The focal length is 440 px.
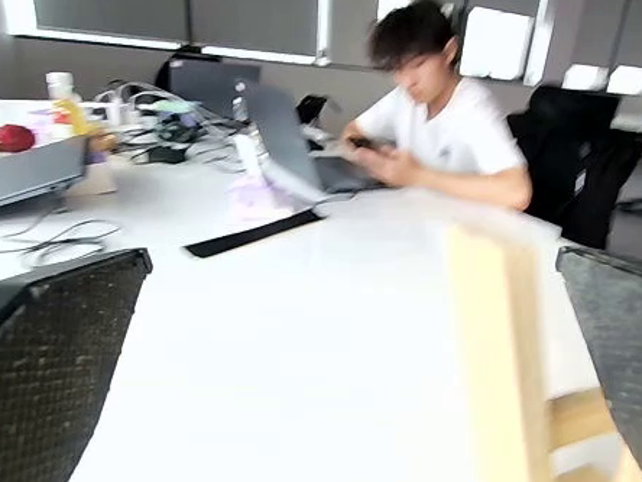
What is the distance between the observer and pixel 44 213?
76.0 centimetres

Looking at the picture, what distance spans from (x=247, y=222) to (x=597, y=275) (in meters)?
0.741

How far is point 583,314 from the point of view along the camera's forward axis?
0.086 m

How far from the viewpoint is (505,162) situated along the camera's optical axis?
963 mm

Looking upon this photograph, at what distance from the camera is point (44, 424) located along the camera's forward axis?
0.067m

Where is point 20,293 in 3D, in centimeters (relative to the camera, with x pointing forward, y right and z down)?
(6.6, -4.4, 0.8)

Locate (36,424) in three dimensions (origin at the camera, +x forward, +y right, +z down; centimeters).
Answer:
(6.5, -4.1, 2.6)

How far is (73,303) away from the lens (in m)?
0.074

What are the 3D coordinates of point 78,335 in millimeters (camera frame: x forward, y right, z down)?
(75, -40, 16)

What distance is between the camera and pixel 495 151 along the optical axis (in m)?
0.979

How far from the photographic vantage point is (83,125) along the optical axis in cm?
101.3

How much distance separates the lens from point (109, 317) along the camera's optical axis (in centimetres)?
8.5

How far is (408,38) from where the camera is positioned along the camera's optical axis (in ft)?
3.292

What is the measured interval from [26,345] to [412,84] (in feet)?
3.617
